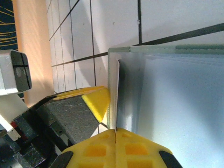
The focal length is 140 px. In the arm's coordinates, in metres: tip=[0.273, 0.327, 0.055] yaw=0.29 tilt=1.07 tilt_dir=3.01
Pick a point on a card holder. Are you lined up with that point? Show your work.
Card holder: at (112, 76)
Going straight down, the gripper lands at: (155, 124)
Gap right in the picture ≈ -0.062 m
Gap up in the picture ≈ 0.038 m
Picture right, in the arm's axes = (cos(yaw), sin(yaw)) = (cos(0.29), sin(0.29)) = (0.958, 0.286)
Picture up, in the arm's axes = (-sin(yaw), cos(yaw)) = (-0.286, 0.958)
Move = gap right × picture right + gap up × picture up = -0.062 × (0.958, 0.286) + 0.038 × (-0.286, 0.958) = (-0.070, 0.019) m
New position = tip + move = (0.273, 0.327) + (-0.070, 0.019) = (0.203, 0.346) m
Distance to move = √((-0.070)² + 0.019²) = 0.073 m
Lined up (within 0.02 m)? 0.073 ≥ 0.02, so no
